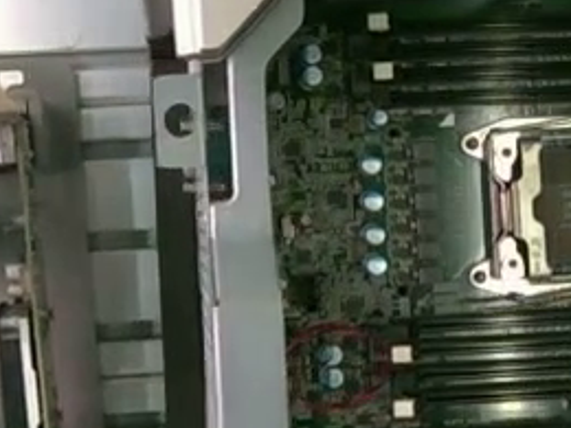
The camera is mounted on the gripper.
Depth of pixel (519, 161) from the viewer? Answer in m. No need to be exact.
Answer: ~0.37 m
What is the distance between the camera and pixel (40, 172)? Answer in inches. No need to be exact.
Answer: ~14 in
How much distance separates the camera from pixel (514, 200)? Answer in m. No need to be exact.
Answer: ~0.37 m
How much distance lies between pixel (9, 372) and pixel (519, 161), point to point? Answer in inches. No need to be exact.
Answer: ~9 in
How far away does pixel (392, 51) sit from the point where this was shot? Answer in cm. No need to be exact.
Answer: ~36 cm
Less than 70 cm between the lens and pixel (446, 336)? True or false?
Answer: true
